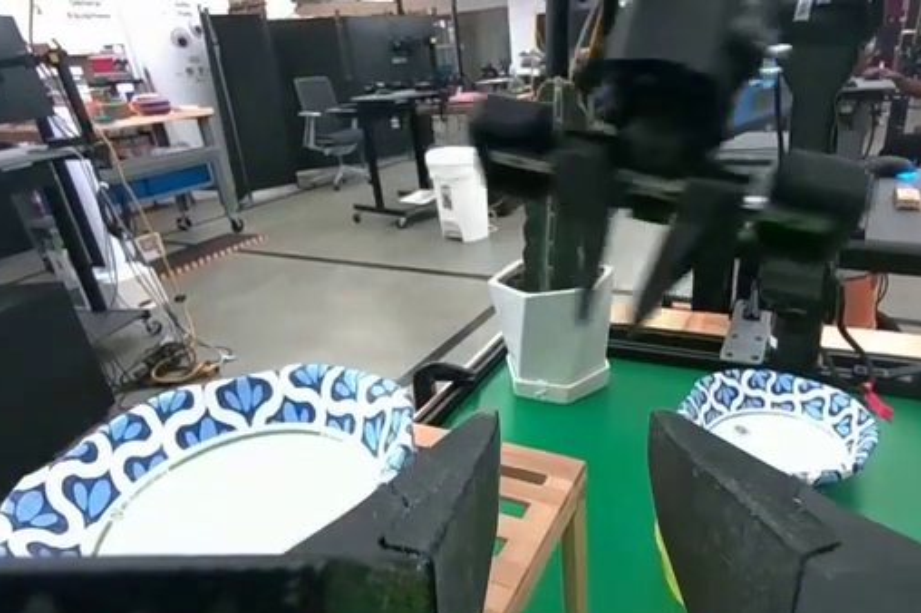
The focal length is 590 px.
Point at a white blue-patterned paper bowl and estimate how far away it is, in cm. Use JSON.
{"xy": [789, 418], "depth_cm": 63.7}
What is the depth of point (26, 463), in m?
2.038
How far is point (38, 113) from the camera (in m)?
2.902
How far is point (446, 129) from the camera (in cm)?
532.0
